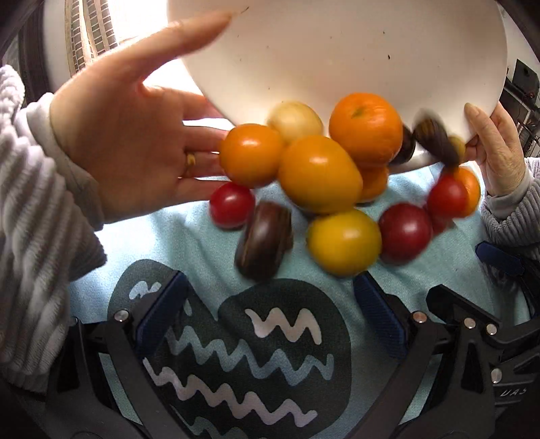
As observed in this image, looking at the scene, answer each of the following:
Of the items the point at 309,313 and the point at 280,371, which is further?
the point at 309,313

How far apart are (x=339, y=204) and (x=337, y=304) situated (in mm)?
55

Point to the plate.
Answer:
[337, 50]

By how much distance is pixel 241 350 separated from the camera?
0.09 m

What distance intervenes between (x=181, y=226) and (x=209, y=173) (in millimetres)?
40

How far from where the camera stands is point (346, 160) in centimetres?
9.1

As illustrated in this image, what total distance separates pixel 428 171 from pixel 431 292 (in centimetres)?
14.7

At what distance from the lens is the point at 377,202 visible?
0.475 ft

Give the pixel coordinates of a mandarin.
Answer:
[366,130]

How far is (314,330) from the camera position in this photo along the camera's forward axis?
94 mm

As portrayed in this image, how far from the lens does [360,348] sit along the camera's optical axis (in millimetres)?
86

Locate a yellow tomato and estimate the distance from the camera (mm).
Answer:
[344, 241], 93 mm

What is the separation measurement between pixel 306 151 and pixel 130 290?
12.8 cm

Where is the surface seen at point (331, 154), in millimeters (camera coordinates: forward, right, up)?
(88, 28, 27)

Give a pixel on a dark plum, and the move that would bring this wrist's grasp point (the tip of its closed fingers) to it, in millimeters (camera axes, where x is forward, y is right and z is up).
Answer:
(265, 241), offset (-39, -2, 23)

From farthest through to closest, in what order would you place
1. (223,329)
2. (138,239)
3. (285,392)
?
(138,239), (223,329), (285,392)

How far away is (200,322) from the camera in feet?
0.31

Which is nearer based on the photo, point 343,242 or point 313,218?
point 343,242

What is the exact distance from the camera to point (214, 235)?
12.7 centimetres

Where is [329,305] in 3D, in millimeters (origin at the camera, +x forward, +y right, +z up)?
(103, 33, -50)

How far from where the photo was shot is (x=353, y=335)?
91 mm
